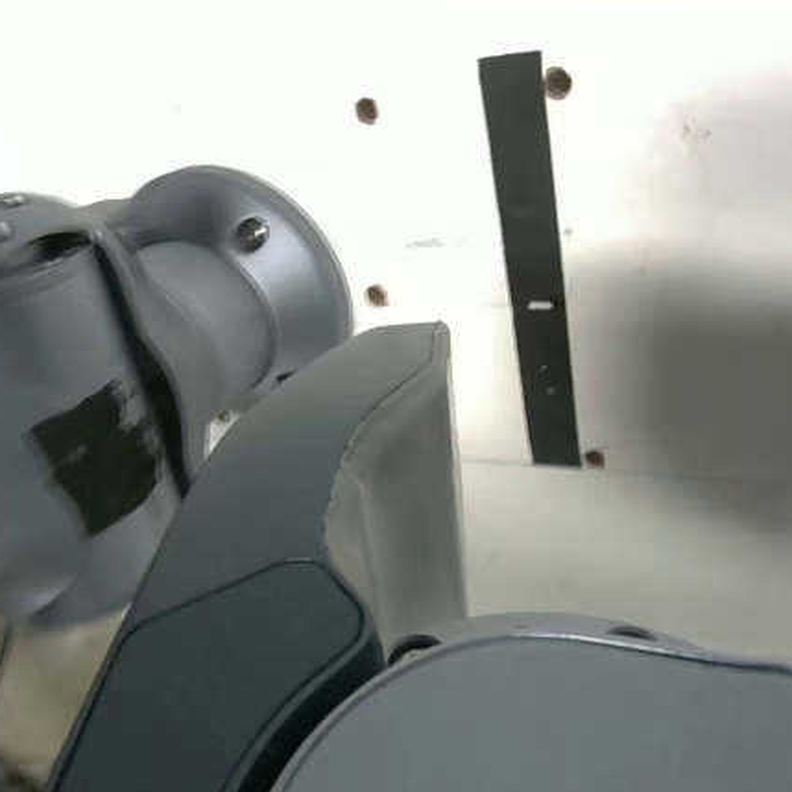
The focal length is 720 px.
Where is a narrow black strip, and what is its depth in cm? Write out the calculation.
Position in the image: (530, 257)
Opposite edges: (508, 54), (554, 463)
Apparent span = sqrt((554 - 508)^2 + (463 - 54)^2) = 412 px
Actual span ≈ 14.7 cm
Distance from the camera = focal length * actual span / apparent span = 720 * 14.7 / 412 = 25.7 cm
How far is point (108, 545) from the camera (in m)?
0.205
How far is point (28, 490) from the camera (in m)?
0.183
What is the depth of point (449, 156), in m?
0.236
